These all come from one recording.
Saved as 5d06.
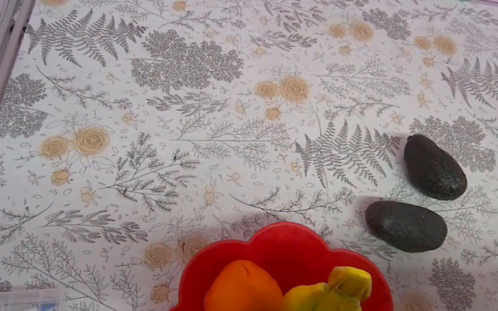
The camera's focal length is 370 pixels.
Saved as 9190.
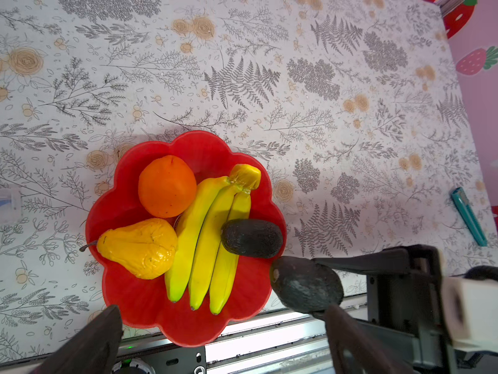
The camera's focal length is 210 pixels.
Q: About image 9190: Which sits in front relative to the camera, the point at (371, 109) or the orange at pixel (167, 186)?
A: the orange at pixel (167, 186)
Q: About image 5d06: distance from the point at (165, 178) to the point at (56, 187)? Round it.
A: 0.12m
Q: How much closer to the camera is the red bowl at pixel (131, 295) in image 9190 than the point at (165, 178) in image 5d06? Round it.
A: 0.22m
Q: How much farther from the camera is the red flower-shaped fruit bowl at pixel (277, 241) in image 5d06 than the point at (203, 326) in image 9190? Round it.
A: 0.13m
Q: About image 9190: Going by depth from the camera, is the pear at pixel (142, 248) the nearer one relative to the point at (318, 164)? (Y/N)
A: Y
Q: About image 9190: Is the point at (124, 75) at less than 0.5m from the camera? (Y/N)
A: Y
